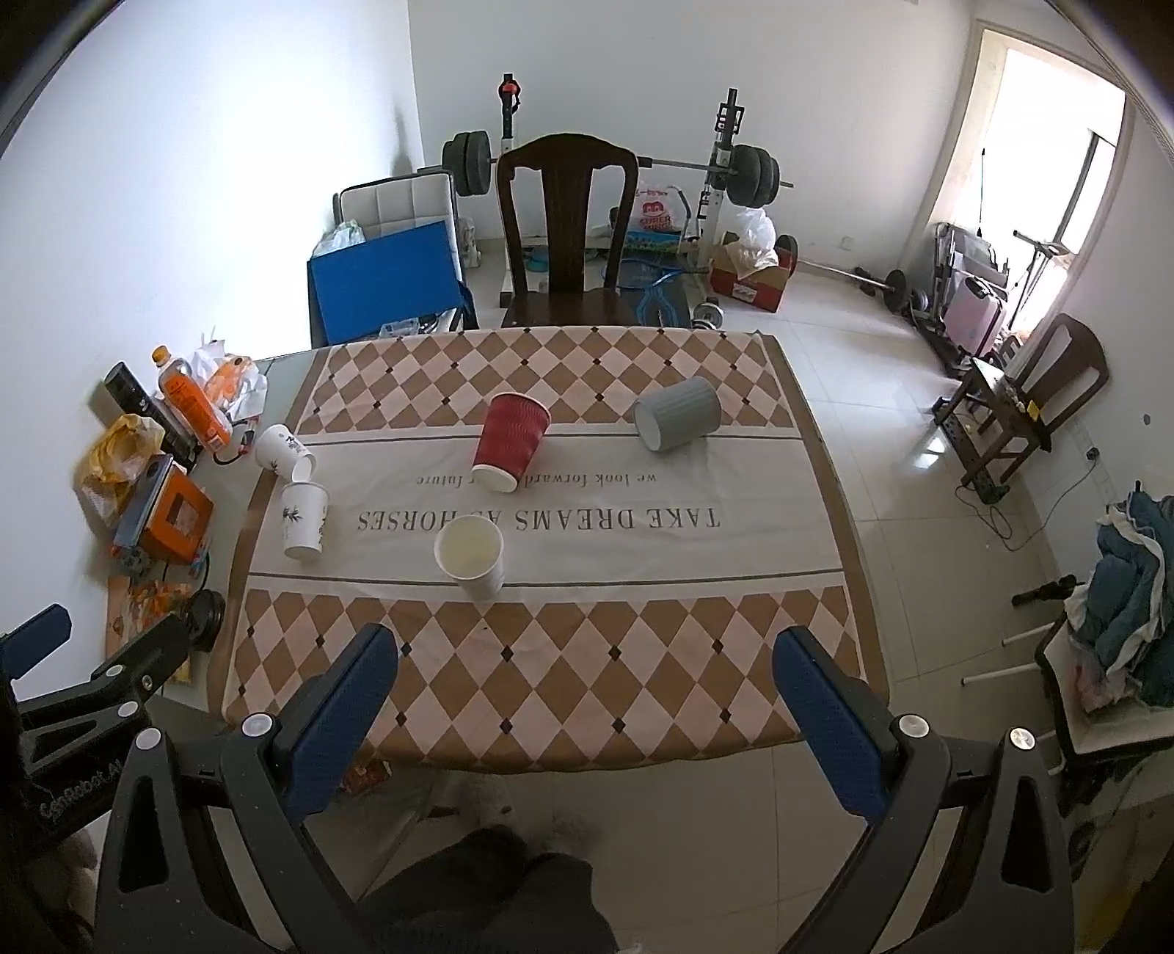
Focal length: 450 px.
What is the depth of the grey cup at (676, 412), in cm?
61.7
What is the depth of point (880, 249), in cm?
215.4
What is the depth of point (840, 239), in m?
2.16
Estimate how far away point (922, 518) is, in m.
1.43
